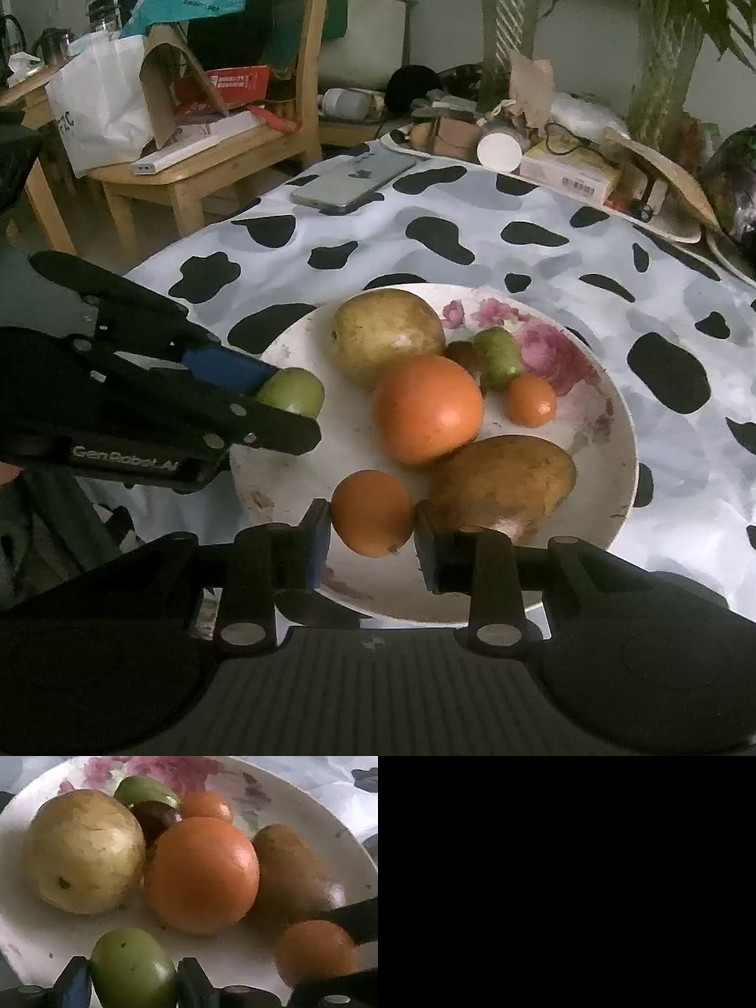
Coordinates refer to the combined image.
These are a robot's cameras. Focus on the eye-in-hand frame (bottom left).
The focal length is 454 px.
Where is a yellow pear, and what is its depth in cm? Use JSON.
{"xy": [85, 850], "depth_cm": 17.5}
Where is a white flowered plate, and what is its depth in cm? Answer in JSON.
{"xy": [292, 801], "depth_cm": 26.7}
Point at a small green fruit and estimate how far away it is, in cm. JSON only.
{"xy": [144, 791], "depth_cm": 24.4}
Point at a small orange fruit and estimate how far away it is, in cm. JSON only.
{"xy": [314, 951], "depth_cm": 15.5}
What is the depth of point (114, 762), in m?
0.266
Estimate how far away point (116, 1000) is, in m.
0.139
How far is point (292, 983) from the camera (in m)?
0.160
